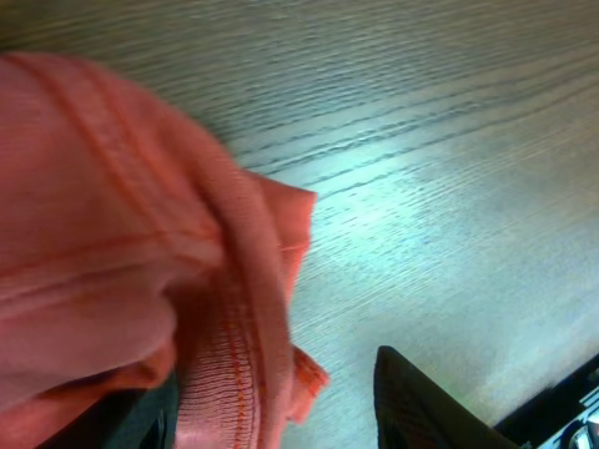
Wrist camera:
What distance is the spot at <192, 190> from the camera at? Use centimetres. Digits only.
8.7

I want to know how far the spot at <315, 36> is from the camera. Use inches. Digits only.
5.8

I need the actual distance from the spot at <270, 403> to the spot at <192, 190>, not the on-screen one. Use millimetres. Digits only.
52

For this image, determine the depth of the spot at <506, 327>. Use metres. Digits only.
0.315

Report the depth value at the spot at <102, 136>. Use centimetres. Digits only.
7.9

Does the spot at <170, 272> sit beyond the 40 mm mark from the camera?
Yes

